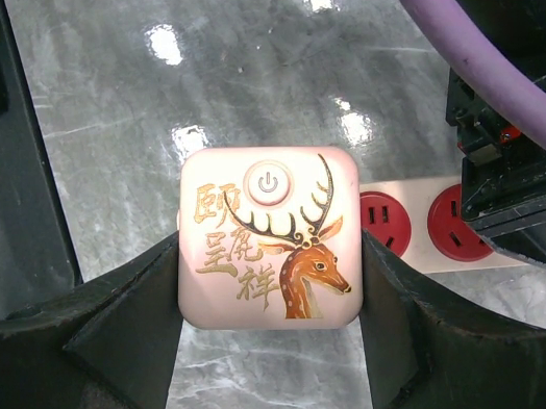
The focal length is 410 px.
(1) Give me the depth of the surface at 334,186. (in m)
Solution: Approx. 0.123 m.
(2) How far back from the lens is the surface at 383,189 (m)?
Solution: Approx. 0.192 m.
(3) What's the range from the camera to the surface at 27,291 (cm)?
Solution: Approx. 23.5 cm.
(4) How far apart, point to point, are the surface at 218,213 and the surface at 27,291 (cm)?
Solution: Approx. 17.0 cm.
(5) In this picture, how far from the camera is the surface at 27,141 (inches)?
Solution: Approx. 9.1 in.
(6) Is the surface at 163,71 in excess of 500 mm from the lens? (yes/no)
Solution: No.
